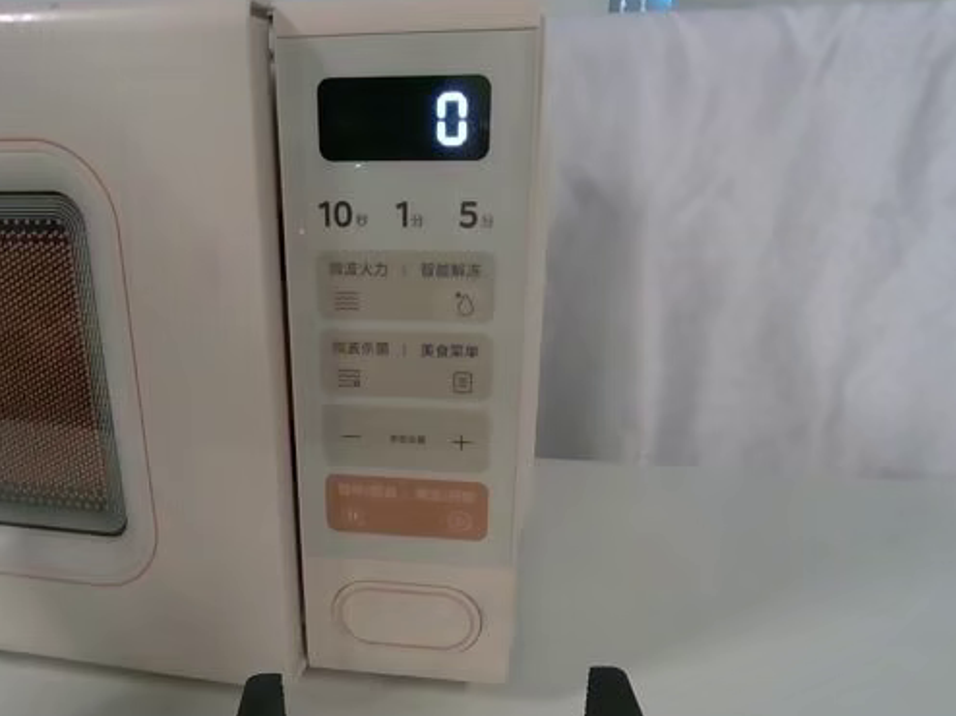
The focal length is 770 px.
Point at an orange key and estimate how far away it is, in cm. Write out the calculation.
Location: (405, 507)
Edges: (326, 501), (488, 513)
Size in pixels = √((488 - 326)² + (513 - 501)²) = 162 px
Real size ≈ 5.9 cm
Distance from the camera = focal length · real size / size in pixels = 770 · 5.9 / 162 = 28.0 cm
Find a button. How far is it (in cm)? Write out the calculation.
Location: (405, 616)
Edges: (333, 608), (483, 622)
Size in pixels = √((483 - 333)² + (622 - 608)²) = 151 px
Real size ≈ 5.8 cm
Distance from the camera = focal length · real size / size in pixels = 770 · 5.8 / 151 = 29.6 cm
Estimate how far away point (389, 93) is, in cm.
22.8
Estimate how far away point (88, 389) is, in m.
0.282
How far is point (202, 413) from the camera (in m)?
0.276
